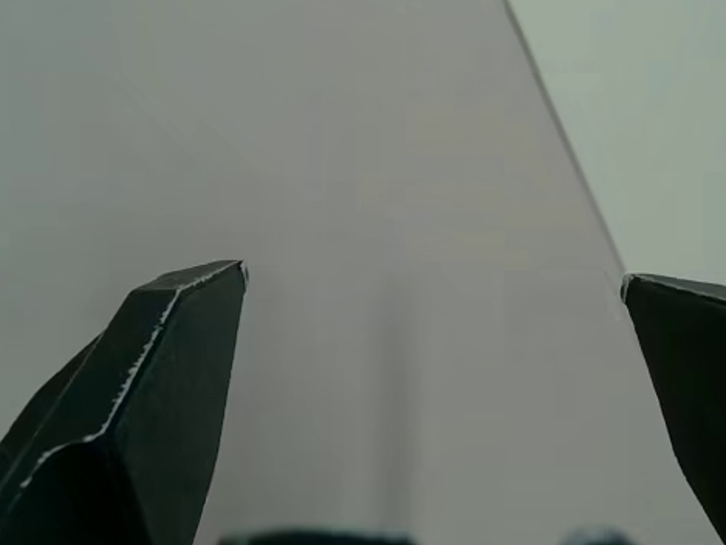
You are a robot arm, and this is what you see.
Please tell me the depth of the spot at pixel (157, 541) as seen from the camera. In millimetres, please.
about 67 millimetres

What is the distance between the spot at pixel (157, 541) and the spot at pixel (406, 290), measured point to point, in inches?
about 4.4 inches

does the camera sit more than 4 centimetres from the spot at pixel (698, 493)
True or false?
true

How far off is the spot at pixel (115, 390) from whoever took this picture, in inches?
about 2.5 inches

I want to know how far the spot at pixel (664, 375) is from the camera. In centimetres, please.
about 8.7 centimetres

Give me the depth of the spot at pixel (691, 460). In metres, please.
about 0.081 metres

